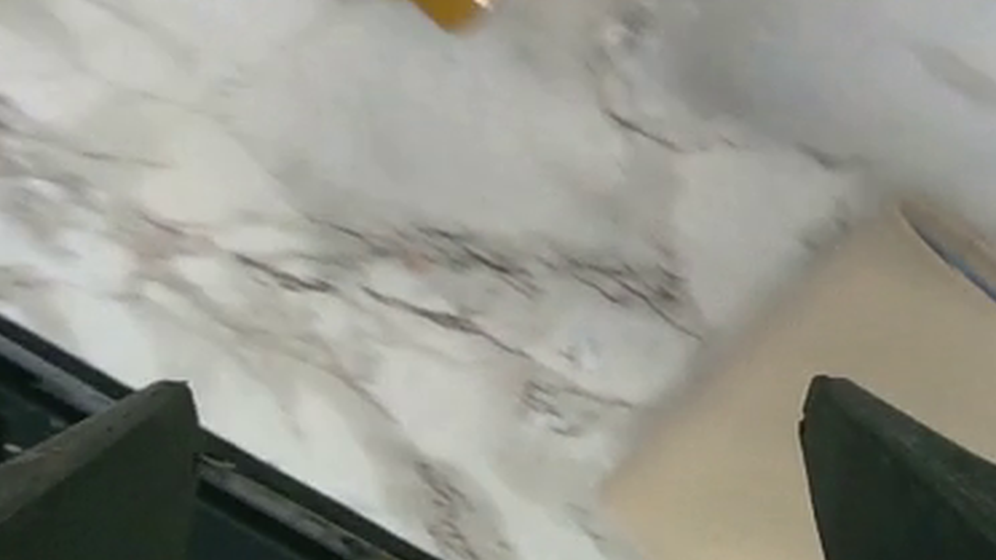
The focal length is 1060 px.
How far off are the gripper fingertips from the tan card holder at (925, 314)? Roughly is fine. Approximately 4 inches
